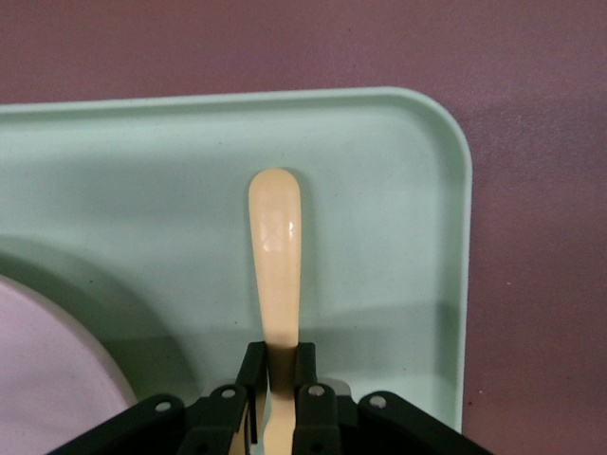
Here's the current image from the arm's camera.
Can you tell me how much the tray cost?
I can't tell what the tray cost just by looking at it.
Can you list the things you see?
I see a pale yellow utensil handle, a light green tray, part of a round pinkish item, a reddish-brown surface and my black gripper.
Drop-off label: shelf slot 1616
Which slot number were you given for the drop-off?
Slot 1616
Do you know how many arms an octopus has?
Eight arms
How far back from the lens is the tray floor located at 379,190 in mm? Tell me briefly.
Maybe 155 millimeters.
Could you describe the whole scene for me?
A light green tray with rounded corners rests on a reddish-brown surface. My black gripper is around a smooth, pale yellow handle over the tray. Part of a round, pale pink item shows at the lower left.
